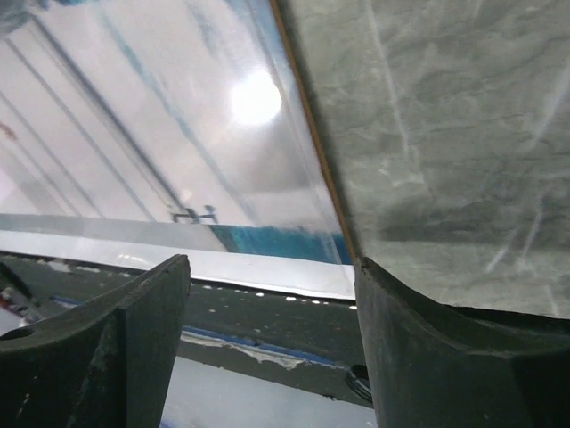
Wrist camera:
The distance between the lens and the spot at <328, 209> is 15.6cm.
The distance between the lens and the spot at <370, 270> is 12.2cm.
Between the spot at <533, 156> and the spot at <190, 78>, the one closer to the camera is the spot at <533, 156>.
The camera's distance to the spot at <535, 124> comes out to 10.4cm.
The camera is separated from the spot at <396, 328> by 8.8cm.
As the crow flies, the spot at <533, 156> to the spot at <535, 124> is 1.0cm.
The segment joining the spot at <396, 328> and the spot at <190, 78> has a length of 10.6cm.
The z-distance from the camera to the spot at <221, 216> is 18.5cm.
